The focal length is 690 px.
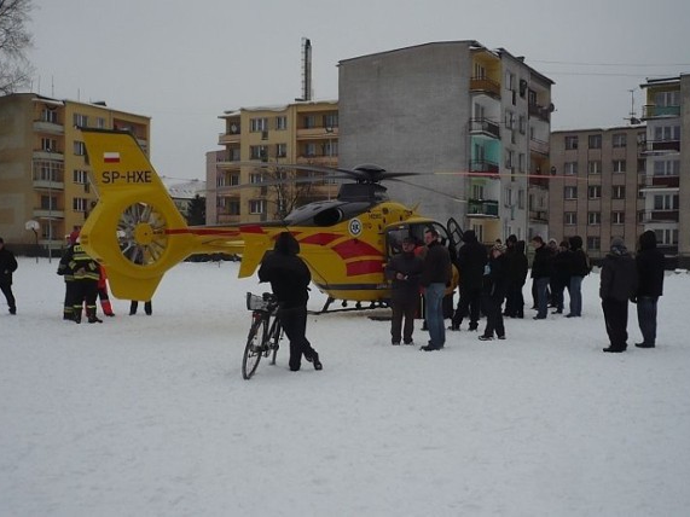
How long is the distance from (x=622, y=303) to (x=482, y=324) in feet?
13.5

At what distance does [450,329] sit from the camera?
13.8m

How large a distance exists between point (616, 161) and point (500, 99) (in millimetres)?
21197

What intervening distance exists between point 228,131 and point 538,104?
28.1 m

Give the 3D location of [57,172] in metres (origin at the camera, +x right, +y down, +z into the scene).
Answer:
(-23.89, -7.18, 57.44)

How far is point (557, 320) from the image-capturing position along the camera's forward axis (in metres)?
15.3

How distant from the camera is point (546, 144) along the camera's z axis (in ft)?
170

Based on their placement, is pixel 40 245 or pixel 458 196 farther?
pixel 40 245

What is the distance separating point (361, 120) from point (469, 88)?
724 cm

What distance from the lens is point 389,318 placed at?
15.4 meters

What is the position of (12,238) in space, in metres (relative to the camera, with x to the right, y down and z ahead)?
(-26.71, -1.60, 55.64)

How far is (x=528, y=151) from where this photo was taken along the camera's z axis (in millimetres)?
48414

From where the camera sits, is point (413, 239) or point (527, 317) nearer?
point (413, 239)

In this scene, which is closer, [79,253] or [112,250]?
[112,250]

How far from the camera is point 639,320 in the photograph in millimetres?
11457

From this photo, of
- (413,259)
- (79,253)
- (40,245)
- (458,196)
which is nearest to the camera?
(413,259)

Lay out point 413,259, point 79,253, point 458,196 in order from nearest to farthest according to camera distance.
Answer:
point 413,259
point 79,253
point 458,196

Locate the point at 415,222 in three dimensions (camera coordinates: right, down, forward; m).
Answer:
(1.56, -0.79, 15.29)

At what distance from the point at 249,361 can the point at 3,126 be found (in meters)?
56.4

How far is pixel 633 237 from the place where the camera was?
6027 centimetres

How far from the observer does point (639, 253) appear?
11442mm

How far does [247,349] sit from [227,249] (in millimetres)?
5111

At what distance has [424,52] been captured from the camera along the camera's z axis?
1673 inches
